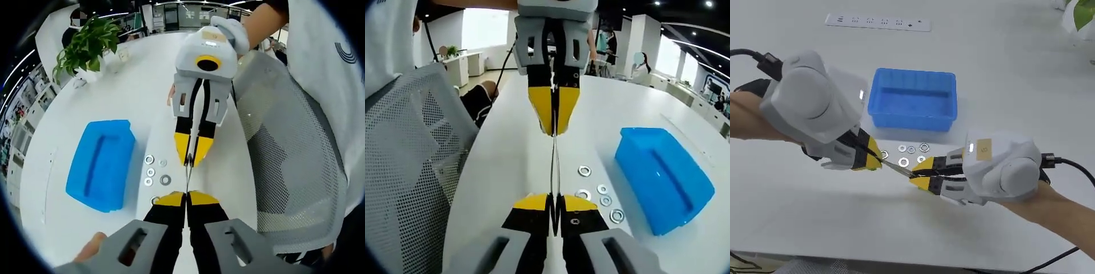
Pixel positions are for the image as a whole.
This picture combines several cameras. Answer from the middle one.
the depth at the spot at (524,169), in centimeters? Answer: about 19.4cm
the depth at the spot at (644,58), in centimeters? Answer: about 158.6cm
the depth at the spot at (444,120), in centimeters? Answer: about 20.1cm
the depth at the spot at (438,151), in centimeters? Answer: about 18.9cm
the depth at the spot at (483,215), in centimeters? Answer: about 13.1cm
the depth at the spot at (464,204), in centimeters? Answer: about 13.7cm
